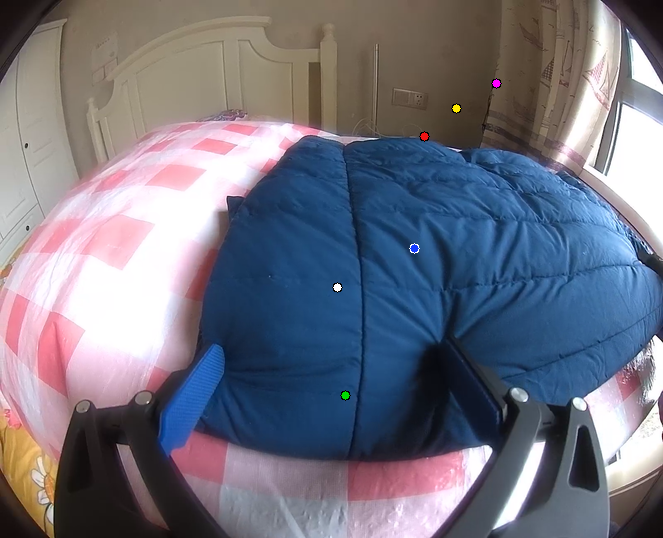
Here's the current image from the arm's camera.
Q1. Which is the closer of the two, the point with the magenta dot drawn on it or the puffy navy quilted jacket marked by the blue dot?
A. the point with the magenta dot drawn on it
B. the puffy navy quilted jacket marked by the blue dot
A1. B.

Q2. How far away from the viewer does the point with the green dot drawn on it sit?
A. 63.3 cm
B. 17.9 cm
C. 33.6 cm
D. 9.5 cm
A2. D.

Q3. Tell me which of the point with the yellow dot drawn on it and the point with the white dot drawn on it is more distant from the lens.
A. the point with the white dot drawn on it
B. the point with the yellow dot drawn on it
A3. B.

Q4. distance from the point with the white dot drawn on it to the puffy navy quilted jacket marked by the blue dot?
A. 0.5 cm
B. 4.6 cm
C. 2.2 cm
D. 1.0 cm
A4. B.

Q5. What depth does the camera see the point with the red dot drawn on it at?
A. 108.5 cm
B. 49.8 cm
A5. A.

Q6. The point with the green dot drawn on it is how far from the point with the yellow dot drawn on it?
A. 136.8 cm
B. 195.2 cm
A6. A.

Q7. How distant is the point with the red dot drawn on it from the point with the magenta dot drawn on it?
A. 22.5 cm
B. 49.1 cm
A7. B.

